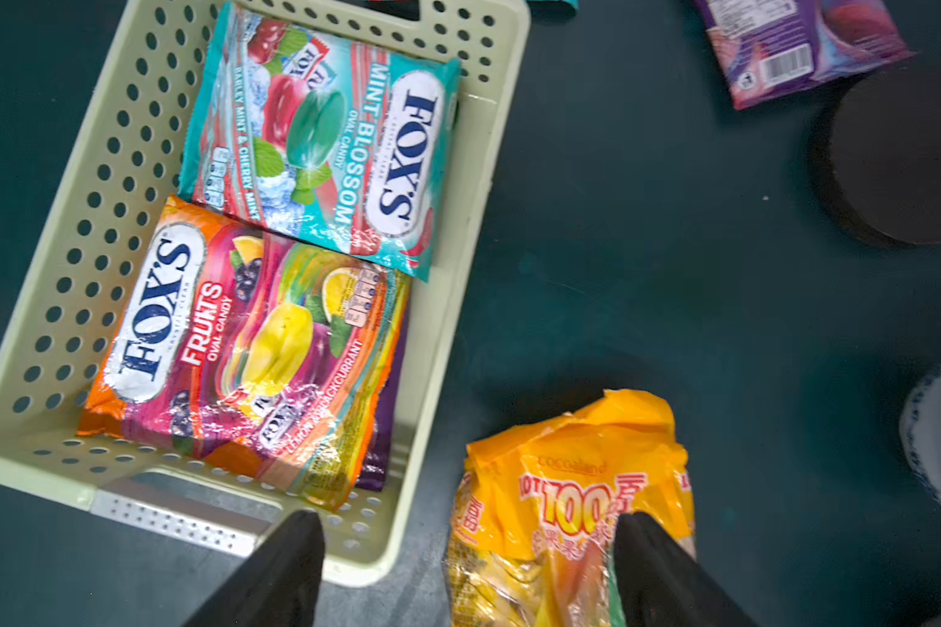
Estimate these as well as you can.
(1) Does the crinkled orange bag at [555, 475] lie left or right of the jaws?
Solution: Right
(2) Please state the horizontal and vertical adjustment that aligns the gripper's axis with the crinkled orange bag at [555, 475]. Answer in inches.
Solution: Right by 2.1 inches and down by 3.8 inches
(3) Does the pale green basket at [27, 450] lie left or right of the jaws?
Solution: Left
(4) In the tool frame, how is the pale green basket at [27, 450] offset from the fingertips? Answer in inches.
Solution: Left by 8.6 inches, down by 2.5 inches and forward by 3.5 inches
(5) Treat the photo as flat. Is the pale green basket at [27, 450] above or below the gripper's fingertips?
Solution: Above
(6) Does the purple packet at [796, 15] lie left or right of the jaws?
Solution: Right
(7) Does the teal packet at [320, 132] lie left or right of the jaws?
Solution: Left
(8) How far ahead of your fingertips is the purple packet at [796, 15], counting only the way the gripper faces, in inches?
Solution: 11.7 inches
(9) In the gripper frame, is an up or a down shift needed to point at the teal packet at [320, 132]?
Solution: Up
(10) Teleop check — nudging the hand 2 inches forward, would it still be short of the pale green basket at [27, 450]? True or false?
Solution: True
